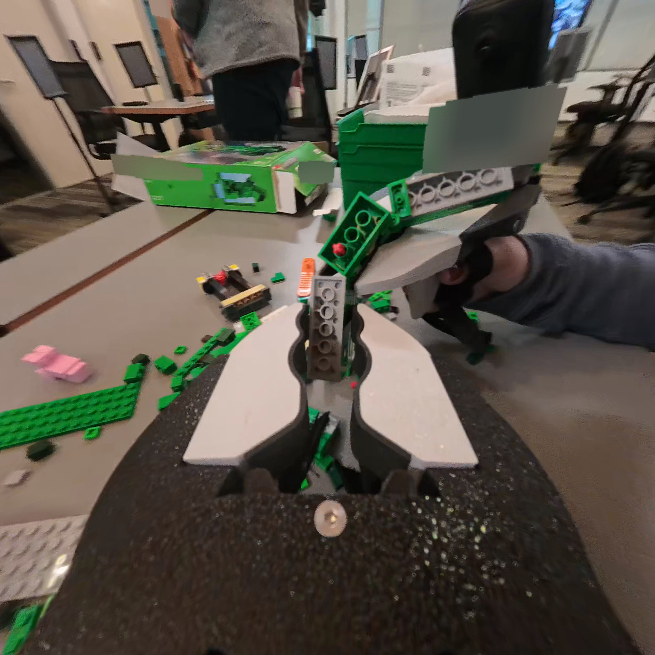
**What's the depth to the grey plate seen at (325, 340)?
a) 18 centimetres
b) 12 centimetres**
b

**From where the camera stands, is point (255, 224) or the worktop seen at (148, 283) closer?
a) point (255, 224)
b) the worktop seen at (148, 283)**
b

**What's the 3D distance point (487, 255) to the grey plate seen at (325, 340)?
a) 11 centimetres
b) 18 centimetres**
a

**Give me the depth of point (97, 16).
a) 159 centimetres
b) 306 centimetres**
b

**What's the z-distance of point (13, 352) from the camera?
a) 26 centimetres
b) 13 centimetres**
a

**Please tell me the depth of point (487, 255) as seen from the camera.
a) 16 centimetres
b) 9 centimetres**
a

